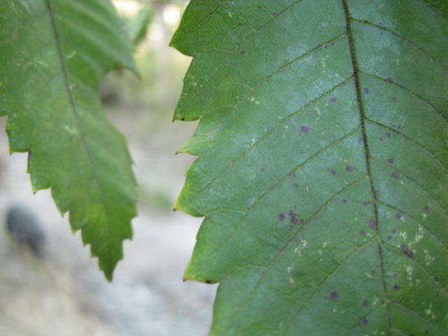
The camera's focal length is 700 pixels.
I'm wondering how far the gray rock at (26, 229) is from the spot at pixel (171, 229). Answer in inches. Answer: 12.3
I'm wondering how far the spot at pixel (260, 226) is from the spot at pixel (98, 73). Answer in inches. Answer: 7.9
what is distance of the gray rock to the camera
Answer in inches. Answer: 53.0
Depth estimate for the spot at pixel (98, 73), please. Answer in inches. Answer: 24.4
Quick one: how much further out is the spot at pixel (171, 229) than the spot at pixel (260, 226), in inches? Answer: 37.3
